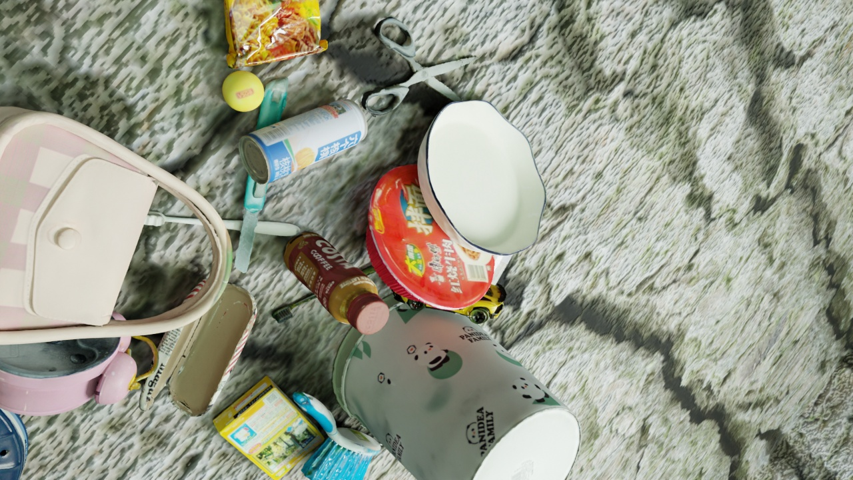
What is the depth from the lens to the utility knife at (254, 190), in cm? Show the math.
Edge pixels: (277, 78), (240, 272)
Real size across the view ~ 21.6 cm
Apparent size = sqrt((277 - 240)**2 + (272 - 78)**2) = 197 px
Focal length ~ 610 px
Depth = focal length * real size / apparent size = 610 * 21.6 / 197 = 66.9 cm
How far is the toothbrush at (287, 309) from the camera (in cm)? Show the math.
Edge pixels: (273, 318), (373, 268)
Real size across the view ~ 14.5 cm
Apparent size = sqrt((373 - 273)**2 + (318 - 268)**2) = 112 px
Depth = focal length * real size / apparent size = 610 * 14.5 / 112 = 79.0 cm
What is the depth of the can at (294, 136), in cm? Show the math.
Edge pixels: (243, 164), (364, 116)
Real size across the view ~ 13.9 cm
Apparent size = sqrt((364 - 243)**2 + (164 - 116)**2) = 130 px
Depth = focal length * real size / apparent size = 610 * 13.9 / 130 = 65.2 cm
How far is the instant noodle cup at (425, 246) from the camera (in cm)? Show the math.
Edge pixels: (377, 183), (477, 301)
Real size across the view ~ 19.5 cm
Apparent size = sqrt((477 - 377)**2 + (301 - 183)**2) = 155 px
Depth = focal length * real size / apparent size = 610 * 19.5 / 155 = 76.7 cm
